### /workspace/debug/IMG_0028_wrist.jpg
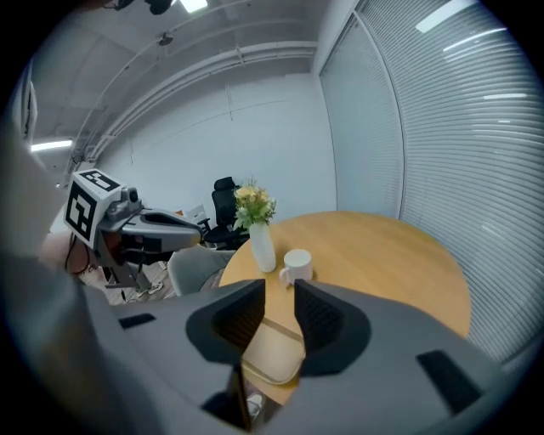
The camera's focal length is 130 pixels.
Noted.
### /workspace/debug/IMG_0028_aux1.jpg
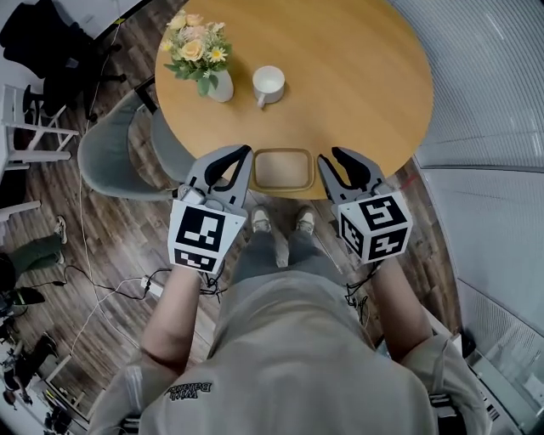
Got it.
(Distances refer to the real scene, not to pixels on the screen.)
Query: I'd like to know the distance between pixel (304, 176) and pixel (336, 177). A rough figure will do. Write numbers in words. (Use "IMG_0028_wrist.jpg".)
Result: Forty-six centimetres.
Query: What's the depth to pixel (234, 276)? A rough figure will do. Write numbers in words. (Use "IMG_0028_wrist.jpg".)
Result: Forty-seven centimetres.
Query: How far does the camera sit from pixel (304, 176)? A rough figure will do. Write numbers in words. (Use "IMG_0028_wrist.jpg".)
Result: One hundred eighty-six centimetres.
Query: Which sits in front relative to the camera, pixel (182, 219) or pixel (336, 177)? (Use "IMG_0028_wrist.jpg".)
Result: Pixel (182, 219).
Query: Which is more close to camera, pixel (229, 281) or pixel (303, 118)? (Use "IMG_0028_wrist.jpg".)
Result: Pixel (229, 281).
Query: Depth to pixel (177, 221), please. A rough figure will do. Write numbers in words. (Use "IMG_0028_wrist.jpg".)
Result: Seventeen centimetres.
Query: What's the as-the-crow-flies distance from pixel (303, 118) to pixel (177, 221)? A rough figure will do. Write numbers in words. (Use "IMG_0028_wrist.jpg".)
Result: Two hundred eleven centimetres.
